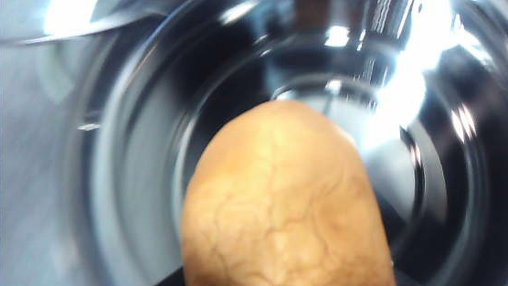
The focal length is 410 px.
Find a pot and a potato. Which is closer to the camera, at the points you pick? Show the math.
Pot: pixel (452, 153), depth: about 26.2 cm
Potato: pixel (288, 257), depth: about 8.3 cm
Compare the depths: 8.3 < 26.2
Answer: potato
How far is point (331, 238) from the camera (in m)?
0.086
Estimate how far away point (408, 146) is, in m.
0.282
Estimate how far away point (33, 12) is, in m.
0.359
